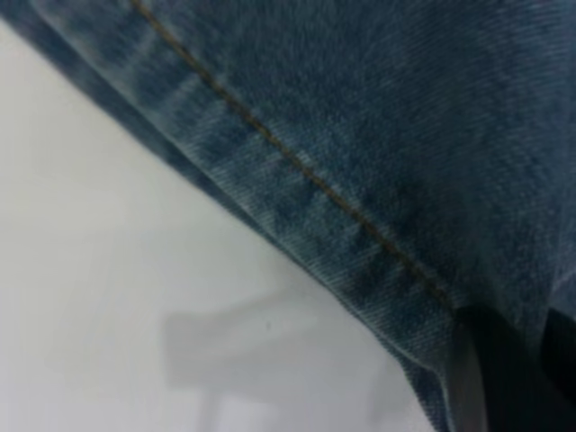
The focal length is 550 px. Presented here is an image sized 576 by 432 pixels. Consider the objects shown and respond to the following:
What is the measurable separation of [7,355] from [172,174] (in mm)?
60

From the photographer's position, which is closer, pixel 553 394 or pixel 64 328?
pixel 553 394

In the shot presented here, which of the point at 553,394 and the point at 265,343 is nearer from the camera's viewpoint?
the point at 553,394

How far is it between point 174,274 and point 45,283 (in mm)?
30

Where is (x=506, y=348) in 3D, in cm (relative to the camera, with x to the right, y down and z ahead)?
(4.0, 2.4, 10.4)

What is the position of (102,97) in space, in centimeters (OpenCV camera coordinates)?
(-4.1, -2.6, 11.7)

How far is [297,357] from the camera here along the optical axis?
125 mm

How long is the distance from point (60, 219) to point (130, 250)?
0.016 meters

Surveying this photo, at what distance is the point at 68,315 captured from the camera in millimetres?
128

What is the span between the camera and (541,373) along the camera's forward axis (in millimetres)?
97

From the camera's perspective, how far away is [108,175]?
11.9cm

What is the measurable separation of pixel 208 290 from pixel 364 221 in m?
0.039

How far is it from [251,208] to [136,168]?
27 mm

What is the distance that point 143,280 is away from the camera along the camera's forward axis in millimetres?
125

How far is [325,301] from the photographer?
0.401 feet

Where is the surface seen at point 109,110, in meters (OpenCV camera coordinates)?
(-0.039, -0.024, 0.118)

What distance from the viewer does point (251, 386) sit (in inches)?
5.05

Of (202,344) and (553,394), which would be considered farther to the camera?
(202,344)

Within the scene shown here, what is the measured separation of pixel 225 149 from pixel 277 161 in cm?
1.1

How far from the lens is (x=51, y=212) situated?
12.2cm

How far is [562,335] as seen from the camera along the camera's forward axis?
0.110 metres
